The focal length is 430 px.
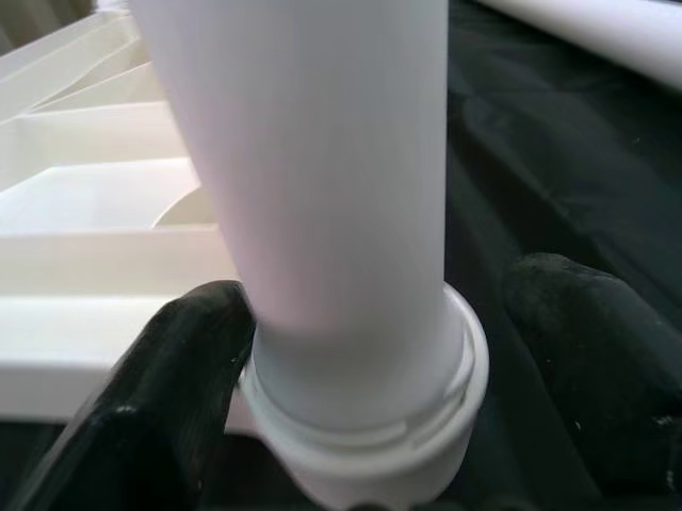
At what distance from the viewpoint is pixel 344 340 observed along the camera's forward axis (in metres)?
0.07

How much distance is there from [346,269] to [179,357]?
0.03 m

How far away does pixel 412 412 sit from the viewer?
74 millimetres

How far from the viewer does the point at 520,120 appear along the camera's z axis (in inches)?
10.64

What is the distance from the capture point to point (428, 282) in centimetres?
6.8

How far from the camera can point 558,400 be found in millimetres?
75

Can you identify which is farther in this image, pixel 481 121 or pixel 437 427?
pixel 481 121

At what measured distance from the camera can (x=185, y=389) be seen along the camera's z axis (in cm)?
6.5

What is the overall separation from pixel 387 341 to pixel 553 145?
0.717 ft

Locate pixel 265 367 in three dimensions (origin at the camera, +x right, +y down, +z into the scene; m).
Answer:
(-0.014, 0.022, 0.082)

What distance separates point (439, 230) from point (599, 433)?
0.04m

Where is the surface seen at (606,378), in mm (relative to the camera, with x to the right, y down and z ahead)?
(39, 19, 64)

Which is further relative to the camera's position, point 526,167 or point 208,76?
point 526,167

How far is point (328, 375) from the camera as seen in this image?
2.86 inches

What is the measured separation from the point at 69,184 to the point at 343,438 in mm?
228

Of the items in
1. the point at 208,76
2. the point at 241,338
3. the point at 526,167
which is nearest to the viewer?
the point at 208,76

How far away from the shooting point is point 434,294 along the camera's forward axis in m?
0.07
